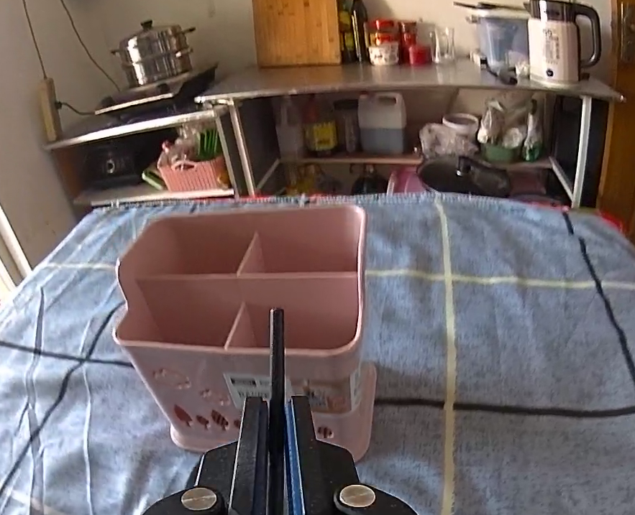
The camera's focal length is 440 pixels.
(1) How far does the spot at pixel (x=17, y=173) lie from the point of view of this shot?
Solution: It's roughly 125 centimetres from the lens.
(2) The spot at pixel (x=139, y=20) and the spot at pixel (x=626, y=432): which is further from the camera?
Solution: The spot at pixel (x=139, y=20) is deeper.
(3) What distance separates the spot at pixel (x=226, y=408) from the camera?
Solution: 26 centimetres.
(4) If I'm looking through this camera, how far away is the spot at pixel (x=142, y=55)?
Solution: 127 centimetres, roughly.
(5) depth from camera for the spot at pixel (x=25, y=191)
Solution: It's 129 centimetres away.
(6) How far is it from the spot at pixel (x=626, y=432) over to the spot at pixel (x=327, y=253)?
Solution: ~26 centimetres
